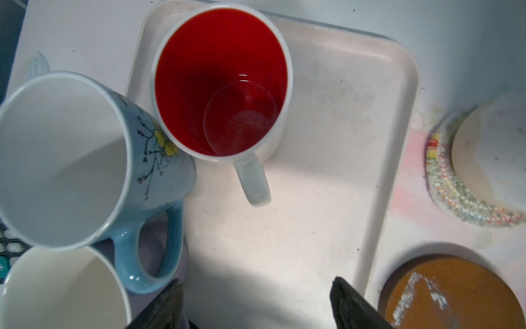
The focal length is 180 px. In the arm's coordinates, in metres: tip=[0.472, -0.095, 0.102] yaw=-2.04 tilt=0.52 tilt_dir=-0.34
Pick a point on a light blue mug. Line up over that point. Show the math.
Light blue mug: at (83, 208)
Going straight down, the gripper lands at: (261, 238)
Offset right in the picture ≈ -0.119 m
Offset up in the picture ≈ 0.035 m
Picture right, in the arm's axes = (cos(yaw), sin(yaw)) = (cos(-2.04), sin(-2.04)) = (-0.452, -0.892)
Picture up, in the arm's axes = (-sin(yaw), cos(yaw)) = (0.892, -0.452)
Move = offset right * picture right + offset up * picture up = -0.119 * (-0.452, -0.892) + 0.035 * (0.892, -0.452) = (0.085, 0.090) m
New position = tip + move = (0.472, -0.095) + (0.085, 0.090) = (0.557, -0.005) m
Length of the move = sqrt(0.085^2 + 0.090^2) = 0.124 m
Already lined up (within 0.02 m)? 0.124 >= 0.02, so no
